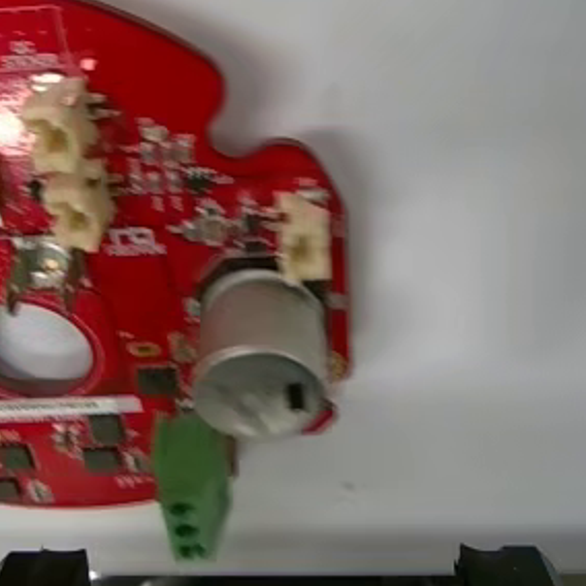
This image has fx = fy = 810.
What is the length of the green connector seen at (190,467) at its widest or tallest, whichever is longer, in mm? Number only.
21
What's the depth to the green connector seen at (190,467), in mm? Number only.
115
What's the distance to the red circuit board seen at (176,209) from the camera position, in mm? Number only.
100
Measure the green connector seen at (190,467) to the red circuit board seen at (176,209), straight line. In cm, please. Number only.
4.0
